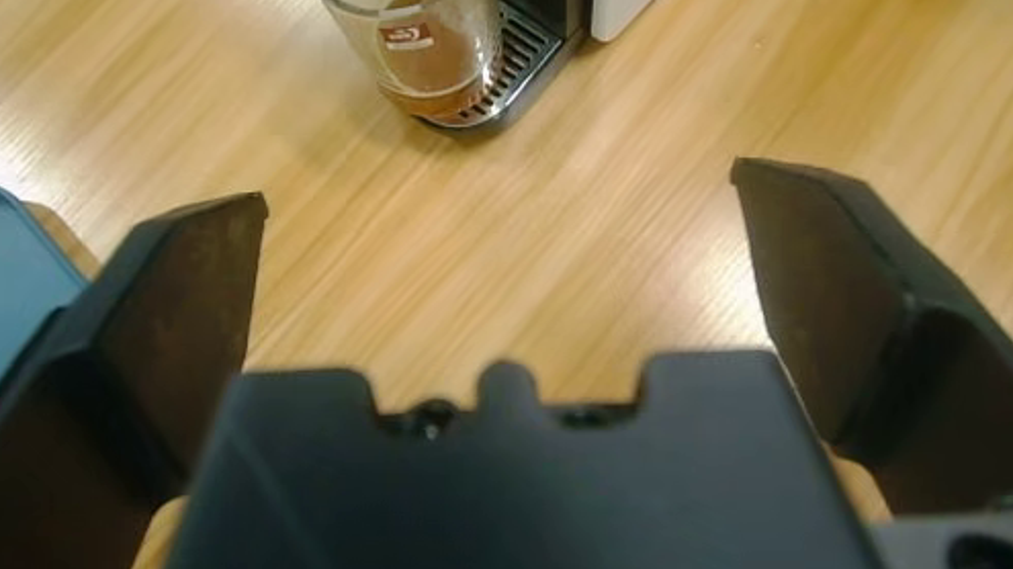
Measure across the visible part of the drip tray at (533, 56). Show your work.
Actual span ≈ 6.2 cm
Opposite edges: (470, 128), (537, 25)
Apparent span = √((537 - 470)² + (128 - 25)²) = 123 px
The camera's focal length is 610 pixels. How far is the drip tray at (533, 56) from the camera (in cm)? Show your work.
Depth = focal length × actual span / apparent span = 610 × 6.2 / 123 = 30.7 cm
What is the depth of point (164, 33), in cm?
35.5
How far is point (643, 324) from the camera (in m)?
0.279
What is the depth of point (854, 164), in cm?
29.0
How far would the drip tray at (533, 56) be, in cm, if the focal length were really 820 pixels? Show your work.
Depth = focal length × actual span / apparent span = 820 × 6.2 / 123 = 41.3 cm
